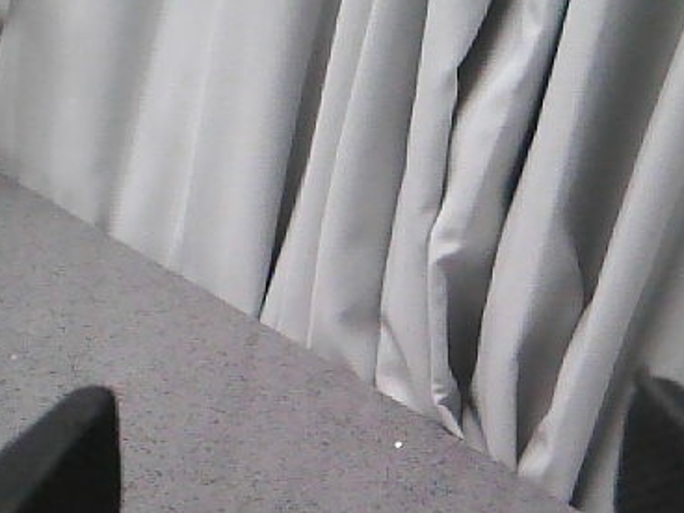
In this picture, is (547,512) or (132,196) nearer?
(547,512)

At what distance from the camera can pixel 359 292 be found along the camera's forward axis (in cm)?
70.7

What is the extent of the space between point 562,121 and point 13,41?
563 mm

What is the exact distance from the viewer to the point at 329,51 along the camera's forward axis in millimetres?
721

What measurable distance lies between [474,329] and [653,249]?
14.7cm

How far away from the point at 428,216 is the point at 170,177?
0.285m

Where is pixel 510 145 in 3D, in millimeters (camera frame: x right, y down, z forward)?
(111, -73, 590)

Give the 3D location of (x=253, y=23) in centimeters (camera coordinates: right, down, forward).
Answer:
(-7.0, -18.4, 71.1)

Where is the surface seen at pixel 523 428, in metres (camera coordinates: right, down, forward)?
(0.128, 0.121, 0.649)

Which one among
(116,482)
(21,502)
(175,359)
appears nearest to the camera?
(21,502)

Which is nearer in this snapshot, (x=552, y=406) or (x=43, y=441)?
(x=43, y=441)

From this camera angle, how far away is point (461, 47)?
23.44 inches

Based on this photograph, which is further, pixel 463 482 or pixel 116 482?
pixel 463 482

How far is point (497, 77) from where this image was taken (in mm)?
583

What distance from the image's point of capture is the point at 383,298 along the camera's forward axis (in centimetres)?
69.6

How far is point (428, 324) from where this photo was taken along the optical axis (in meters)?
0.651

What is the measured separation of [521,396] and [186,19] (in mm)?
425

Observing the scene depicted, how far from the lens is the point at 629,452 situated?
0.369 ft

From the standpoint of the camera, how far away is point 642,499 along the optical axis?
10.8 cm

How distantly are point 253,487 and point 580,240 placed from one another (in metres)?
0.263

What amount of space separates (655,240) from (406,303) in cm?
19.1

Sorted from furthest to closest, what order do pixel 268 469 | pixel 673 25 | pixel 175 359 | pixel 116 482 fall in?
pixel 175 359 → pixel 268 469 → pixel 673 25 → pixel 116 482

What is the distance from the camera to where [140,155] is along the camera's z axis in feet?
2.753
